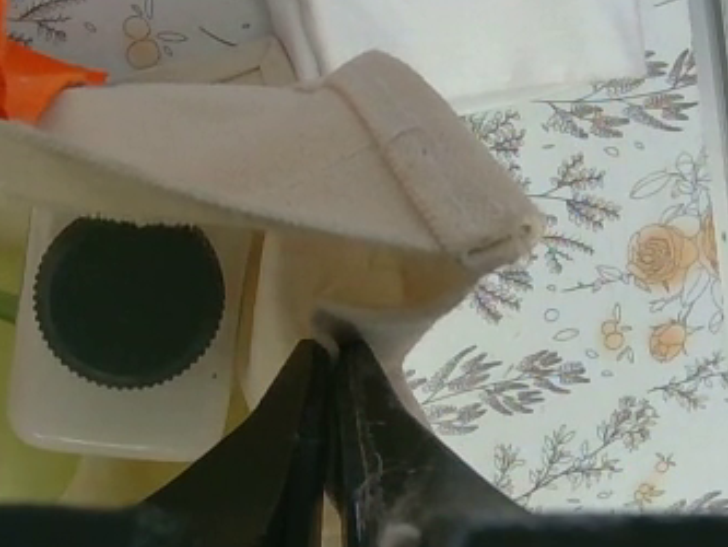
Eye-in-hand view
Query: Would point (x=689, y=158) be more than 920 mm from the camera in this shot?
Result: No
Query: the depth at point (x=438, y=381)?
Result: 367 mm
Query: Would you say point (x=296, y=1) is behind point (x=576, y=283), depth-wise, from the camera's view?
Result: No
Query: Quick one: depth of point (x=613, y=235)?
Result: 375 mm
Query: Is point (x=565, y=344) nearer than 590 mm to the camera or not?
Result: Yes
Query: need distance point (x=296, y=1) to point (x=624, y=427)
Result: 233 mm
